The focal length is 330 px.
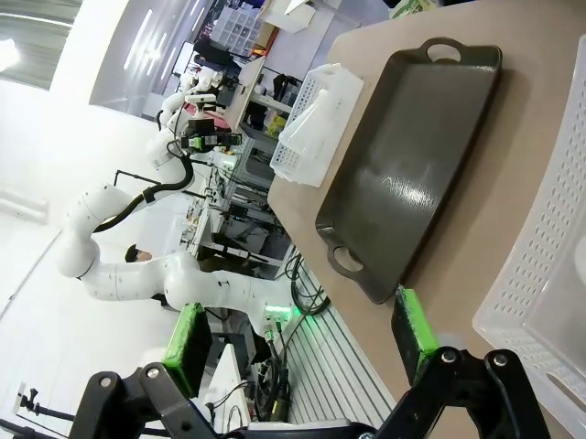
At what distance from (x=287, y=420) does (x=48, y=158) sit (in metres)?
3.259

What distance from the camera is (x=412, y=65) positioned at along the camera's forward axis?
53.3 cm

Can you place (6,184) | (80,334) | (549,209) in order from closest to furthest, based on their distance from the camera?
(549,209) < (80,334) < (6,184)

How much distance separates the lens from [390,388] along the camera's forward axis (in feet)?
1.306

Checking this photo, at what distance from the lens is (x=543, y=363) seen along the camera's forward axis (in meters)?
0.208

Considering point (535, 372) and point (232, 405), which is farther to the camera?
point (232, 405)

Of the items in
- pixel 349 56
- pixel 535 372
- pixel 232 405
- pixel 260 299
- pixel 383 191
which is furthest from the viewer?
pixel 232 405

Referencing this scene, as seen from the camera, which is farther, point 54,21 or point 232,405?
point 54,21

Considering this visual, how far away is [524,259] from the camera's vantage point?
232 millimetres

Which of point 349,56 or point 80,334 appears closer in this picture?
point 349,56

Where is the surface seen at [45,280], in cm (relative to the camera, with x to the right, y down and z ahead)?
(-216.7, 47.2, 229.9)

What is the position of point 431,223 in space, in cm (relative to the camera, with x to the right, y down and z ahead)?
(17.4, -0.3, 39.7)

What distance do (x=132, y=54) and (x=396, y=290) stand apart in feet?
11.835

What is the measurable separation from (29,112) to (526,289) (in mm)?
3765

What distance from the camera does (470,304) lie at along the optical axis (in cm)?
33.0

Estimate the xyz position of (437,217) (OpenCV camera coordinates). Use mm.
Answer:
(186, -12, 407)

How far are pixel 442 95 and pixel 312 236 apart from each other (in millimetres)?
398

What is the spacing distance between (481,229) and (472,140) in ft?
0.378

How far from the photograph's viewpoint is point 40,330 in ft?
6.301

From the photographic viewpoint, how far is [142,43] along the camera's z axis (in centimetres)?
293.3

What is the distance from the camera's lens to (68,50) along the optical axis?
2.373 metres

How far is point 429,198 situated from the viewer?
43.0 centimetres

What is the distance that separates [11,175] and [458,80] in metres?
3.827
